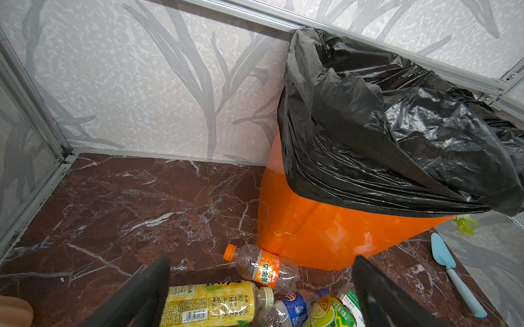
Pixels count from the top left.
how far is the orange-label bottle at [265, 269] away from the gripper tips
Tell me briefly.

The Euclidean distance from the gripper fingertips to the orange-label bottle at [265, 269] is 30 cm.

